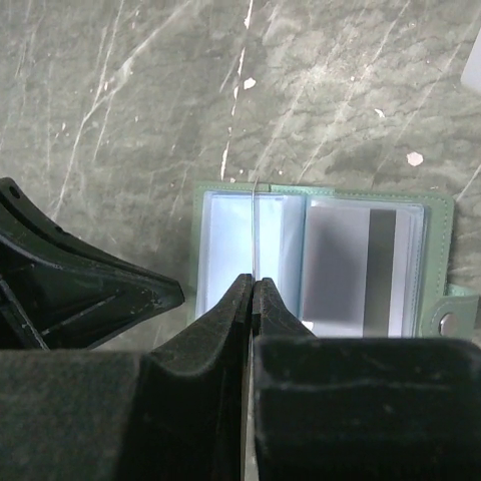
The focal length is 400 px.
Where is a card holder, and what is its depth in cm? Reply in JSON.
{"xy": [356, 261], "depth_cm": 20.1}
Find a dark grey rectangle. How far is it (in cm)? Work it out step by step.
Location: (382, 219)
Endpoints: (367, 272), (392, 274)
Size in pixels = √((392 − 367)² + (274 − 272)²) = 25 px
True size ≈ 1.2 cm
Distance from the camera = focal length × true size / size in pixels = 400 × 1.2 / 25 = 19.2 cm
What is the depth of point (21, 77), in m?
0.390
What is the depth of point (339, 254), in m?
0.206
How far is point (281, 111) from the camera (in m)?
0.229
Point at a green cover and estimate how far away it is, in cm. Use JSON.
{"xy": [440, 298], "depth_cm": 18.0}
